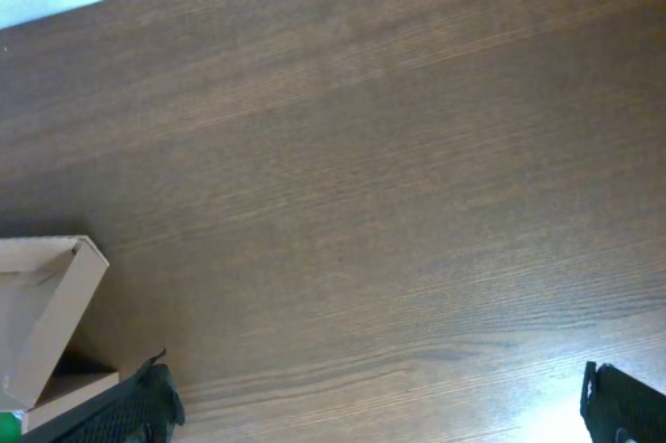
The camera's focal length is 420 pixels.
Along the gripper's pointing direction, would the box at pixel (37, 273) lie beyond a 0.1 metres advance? Yes
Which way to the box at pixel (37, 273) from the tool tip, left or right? Left
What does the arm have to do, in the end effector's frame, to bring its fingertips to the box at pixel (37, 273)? 0.332 metres left; 0.130 metres down; 0.272 metres forward
